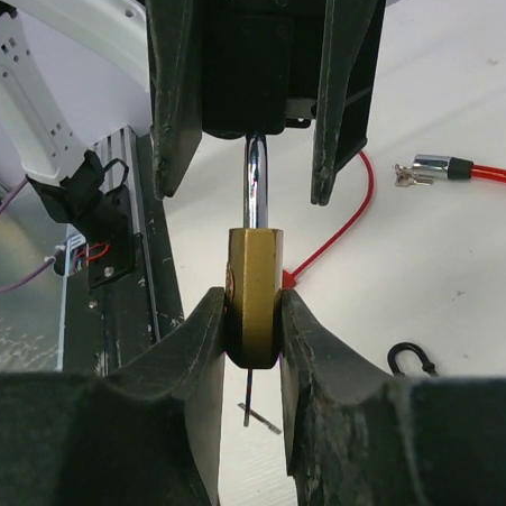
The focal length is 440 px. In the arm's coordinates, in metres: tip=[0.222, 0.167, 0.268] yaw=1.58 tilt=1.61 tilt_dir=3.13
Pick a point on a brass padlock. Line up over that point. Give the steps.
Brass padlock: pixel (254, 284)
Spot straight below the gripper: (383, 483)
Gap right in the picture ≈ 0.009 m, ignoring height (the point only appears left of the landing spot because of the viewpoint)
Gap up in the picture ≈ -0.014 m, ignoring height (the point only appears above the landing spot because of the viewpoint)
Picture right, in the arm's axes = (cos(yaw), sin(yaw)) = (cos(1.58), sin(1.58)) = (-0.009, 1.000)
Picture up, in the arm's axes = (-sin(yaw), cos(yaw)) = (-1.000, -0.009)
Move = gap right · picture right + gap up · picture up = 0.009 · (-0.009, 1.000) + (-0.014) · (-1.000, -0.009) = (0.014, 0.009) m
Goal = tip + move = (0.222, 0.167) + (0.014, 0.009) = (0.236, 0.176) m
Distance to move = √(0.014² + 0.009²) = 0.017 m
Lined up already (within 0.02 m)? 0.017 < 0.02, so yes
